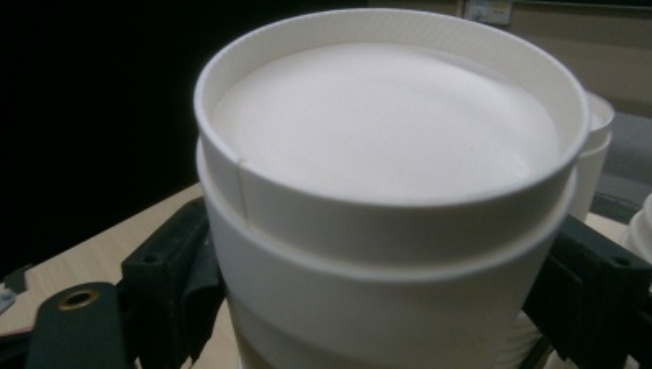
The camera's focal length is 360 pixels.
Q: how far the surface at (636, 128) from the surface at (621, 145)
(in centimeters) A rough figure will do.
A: I'd say 7 cm.
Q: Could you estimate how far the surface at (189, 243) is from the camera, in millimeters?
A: Looks like 73 mm.
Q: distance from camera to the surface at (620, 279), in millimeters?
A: The camera is 63 mm from the surface at (620, 279).
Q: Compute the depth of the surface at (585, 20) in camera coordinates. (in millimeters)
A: The camera is 1257 mm from the surface at (585, 20).
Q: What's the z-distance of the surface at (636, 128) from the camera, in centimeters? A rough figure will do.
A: About 128 cm from the camera.
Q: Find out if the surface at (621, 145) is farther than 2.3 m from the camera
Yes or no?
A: no
